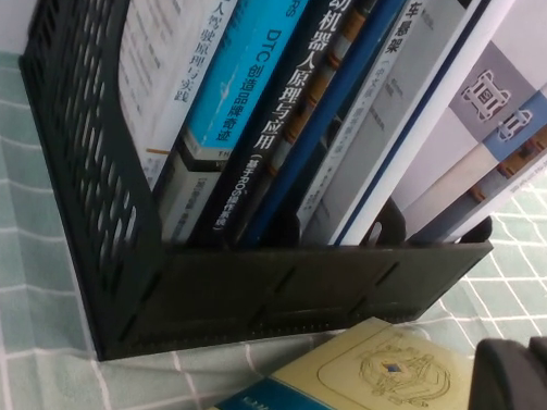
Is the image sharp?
It is a little soft, but the larger text on the spines is readable.
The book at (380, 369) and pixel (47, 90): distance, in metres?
0.281 meters
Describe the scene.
A black plastic book holder with slotted sides stands on a pale green cloth with a white grid pattern, filled with books that have Chinese text on their spines. A yellow and blue item with a printed emblem lies in front of it. Part of a dark object, likely the gripper, shows at the lower right edge.
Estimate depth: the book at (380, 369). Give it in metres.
0.378 meters
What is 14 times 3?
42
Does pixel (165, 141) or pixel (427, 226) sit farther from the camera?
pixel (427, 226)
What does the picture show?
It shows a black holder full of books on a checked cloth, with a yellow and blue item lying in front.
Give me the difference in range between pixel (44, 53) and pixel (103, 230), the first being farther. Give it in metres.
0.091 meters
